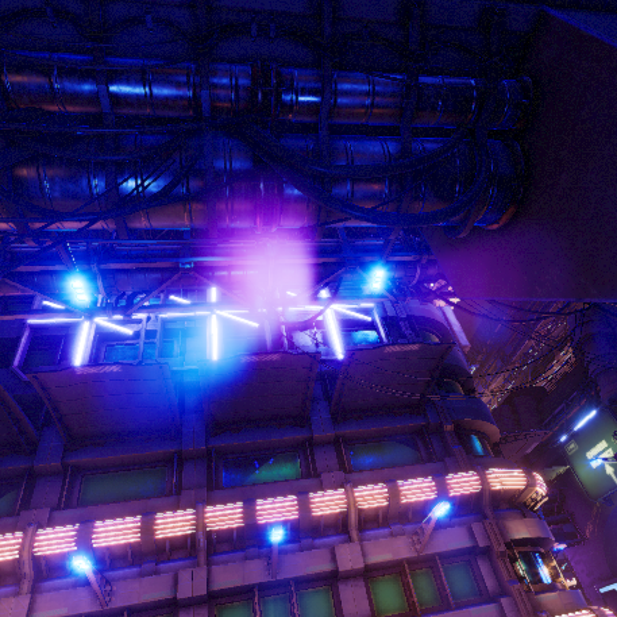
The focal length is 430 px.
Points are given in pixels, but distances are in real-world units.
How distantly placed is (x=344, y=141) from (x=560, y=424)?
148 ft

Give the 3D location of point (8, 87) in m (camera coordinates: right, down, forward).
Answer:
(-4.45, -3.29, 6.40)

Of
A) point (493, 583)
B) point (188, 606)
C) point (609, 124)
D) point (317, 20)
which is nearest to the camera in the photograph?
point (609, 124)

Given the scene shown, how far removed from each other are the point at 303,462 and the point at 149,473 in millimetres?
5797

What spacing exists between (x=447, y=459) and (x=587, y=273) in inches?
469

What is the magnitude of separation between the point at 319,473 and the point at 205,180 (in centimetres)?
1292

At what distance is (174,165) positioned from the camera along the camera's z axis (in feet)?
23.3

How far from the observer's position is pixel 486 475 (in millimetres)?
16164

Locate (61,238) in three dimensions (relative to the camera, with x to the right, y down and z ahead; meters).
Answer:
(-3.11, -0.88, 5.42)

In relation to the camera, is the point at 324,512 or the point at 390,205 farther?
the point at 324,512

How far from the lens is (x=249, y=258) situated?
13.0 meters

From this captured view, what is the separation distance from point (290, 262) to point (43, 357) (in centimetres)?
1306

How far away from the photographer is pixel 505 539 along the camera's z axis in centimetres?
1515

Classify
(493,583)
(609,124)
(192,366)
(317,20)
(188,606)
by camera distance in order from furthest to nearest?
(192,366) → (493,583) → (188,606) → (317,20) → (609,124)

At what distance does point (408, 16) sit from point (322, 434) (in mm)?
14016

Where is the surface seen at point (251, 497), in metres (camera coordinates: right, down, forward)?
(-2.01, 6.69, 15.32)

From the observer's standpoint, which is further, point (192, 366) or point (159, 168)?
point (192, 366)

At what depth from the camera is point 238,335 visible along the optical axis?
20.9 meters

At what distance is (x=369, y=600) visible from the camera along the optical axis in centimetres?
1405

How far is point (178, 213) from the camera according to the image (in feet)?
24.5

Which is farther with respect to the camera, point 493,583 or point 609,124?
point 493,583

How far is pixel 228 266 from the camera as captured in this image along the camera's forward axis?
529 inches

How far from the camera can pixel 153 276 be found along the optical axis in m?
13.1
